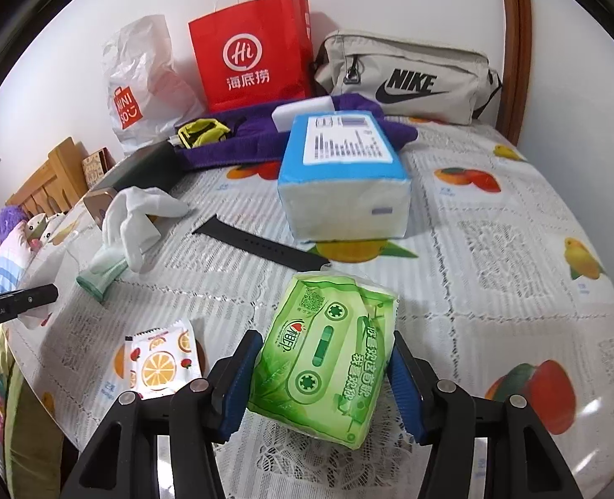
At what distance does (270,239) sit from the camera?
0.209 meters

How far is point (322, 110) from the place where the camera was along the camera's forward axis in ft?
0.975

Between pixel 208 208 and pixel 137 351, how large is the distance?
161mm

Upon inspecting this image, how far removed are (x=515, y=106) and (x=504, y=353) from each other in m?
0.652

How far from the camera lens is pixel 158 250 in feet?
0.718

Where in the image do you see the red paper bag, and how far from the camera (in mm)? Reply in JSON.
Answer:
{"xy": [251, 53], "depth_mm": 390}

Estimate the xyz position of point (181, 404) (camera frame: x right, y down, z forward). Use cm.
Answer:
(-4.0, 4.6, 6.2)

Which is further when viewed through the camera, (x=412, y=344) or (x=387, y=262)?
(x=387, y=262)

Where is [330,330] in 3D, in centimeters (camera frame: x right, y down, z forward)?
(1.0, 3.3, 10.1)

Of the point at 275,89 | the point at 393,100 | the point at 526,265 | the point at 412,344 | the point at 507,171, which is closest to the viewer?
the point at 412,344

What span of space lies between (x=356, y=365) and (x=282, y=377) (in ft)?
0.096

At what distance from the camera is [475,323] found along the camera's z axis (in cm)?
12.9

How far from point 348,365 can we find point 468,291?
0.361 feet

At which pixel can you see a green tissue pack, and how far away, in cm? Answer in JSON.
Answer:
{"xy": [326, 362], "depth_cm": 9.2}

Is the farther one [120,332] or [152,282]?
[152,282]

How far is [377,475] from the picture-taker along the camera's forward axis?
0.081 meters

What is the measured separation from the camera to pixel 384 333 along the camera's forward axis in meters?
0.101

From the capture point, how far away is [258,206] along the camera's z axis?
9.61 inches

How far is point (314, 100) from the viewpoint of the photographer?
0.299 meters
